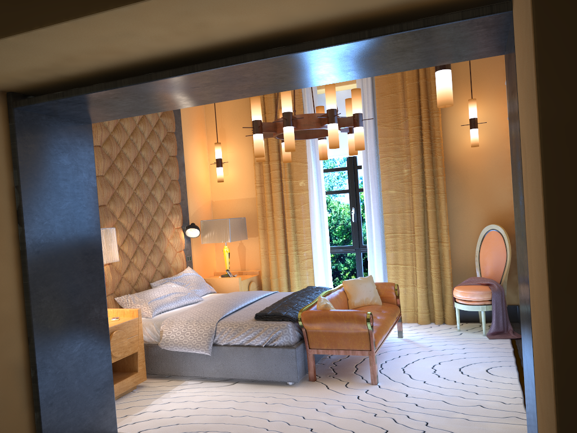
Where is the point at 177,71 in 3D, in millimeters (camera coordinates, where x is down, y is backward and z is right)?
(-715, -2296, -512)

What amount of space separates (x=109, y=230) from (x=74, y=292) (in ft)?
4.40

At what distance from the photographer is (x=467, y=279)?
559cm

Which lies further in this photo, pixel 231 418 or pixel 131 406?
pixel 131 406

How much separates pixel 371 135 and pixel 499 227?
1826mm

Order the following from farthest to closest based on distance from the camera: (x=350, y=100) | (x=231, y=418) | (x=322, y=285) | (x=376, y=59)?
(x=322, y=285) > (x=350, y=100) > (x=231, y=418) > (x=376, y=59)

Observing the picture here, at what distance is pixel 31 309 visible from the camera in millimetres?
2701

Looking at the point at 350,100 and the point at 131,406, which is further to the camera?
the point at 350,100

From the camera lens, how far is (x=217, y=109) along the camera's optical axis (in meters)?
6.98

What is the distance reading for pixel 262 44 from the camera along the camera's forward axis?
2221 millimetres

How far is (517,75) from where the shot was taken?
69.8 inches

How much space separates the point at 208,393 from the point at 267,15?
3.17 meters

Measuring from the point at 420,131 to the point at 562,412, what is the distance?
488 centimetres

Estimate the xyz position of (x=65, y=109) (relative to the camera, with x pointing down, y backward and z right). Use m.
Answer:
(-0.65, -2.77, -1.23)

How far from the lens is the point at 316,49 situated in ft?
6.77

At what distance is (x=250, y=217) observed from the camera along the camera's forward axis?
689cm

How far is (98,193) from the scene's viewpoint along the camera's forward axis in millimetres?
4862

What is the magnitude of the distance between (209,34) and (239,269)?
5.14 metres

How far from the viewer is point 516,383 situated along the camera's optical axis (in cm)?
384

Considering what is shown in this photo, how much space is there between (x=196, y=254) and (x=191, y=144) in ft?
4.83

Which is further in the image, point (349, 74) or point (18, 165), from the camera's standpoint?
point (18, 165)

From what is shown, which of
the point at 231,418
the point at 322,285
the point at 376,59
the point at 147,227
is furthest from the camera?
the point at 322,285

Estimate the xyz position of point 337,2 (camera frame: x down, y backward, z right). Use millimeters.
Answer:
(-820, -1826, 178)
